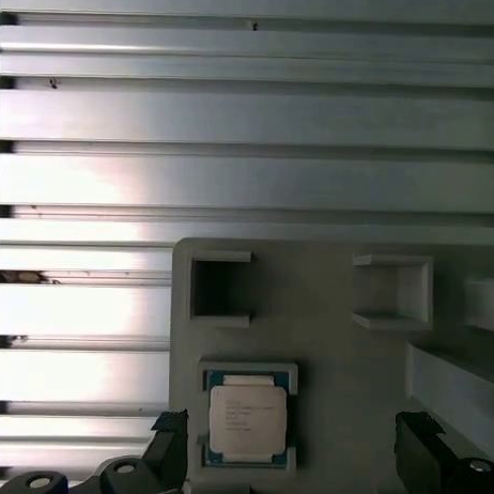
Hey, how wide's the chip near x=247, y=421 (cm)? Answer: 4.4 cm
Please tell me the depth of the worktop near x=247, y=179 as seen from the camera. In cm, please. Answer: 25.8 cm
